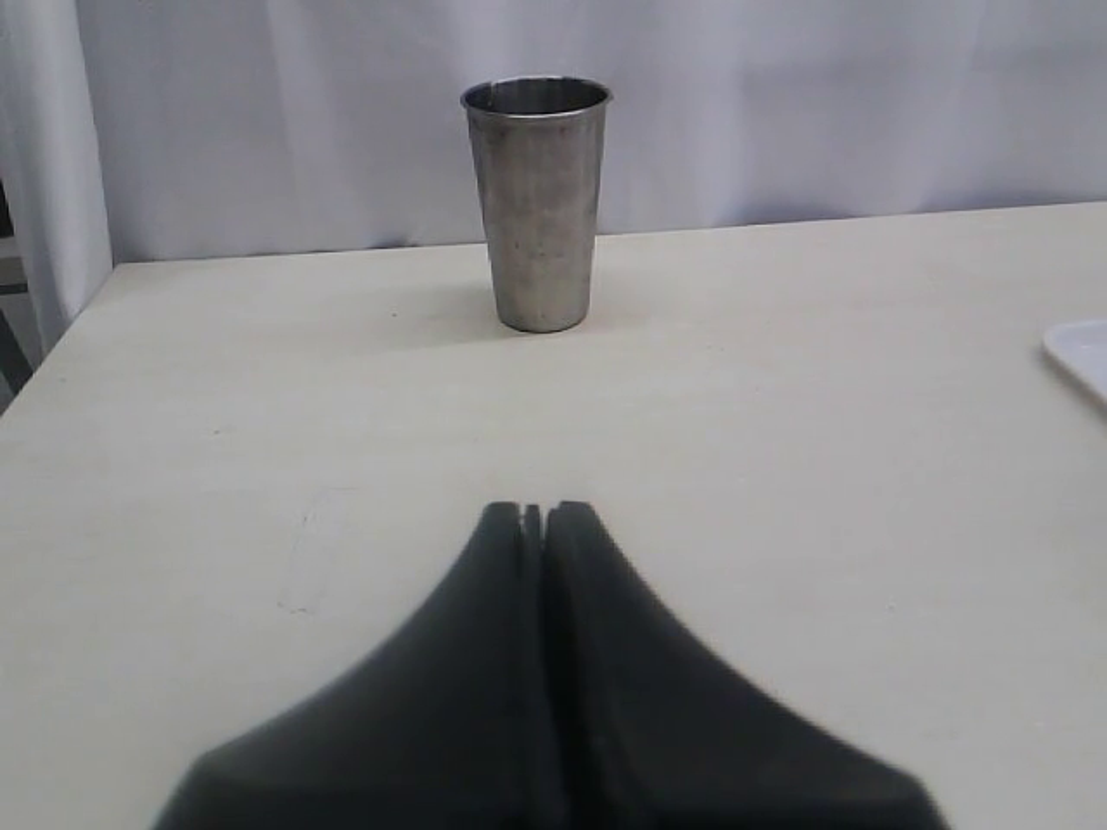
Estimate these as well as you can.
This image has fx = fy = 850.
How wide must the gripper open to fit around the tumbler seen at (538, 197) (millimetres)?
71 mm
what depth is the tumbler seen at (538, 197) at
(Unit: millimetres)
493 mm
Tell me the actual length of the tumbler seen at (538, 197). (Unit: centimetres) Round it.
16 cm
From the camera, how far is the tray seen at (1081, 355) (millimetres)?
502 mm
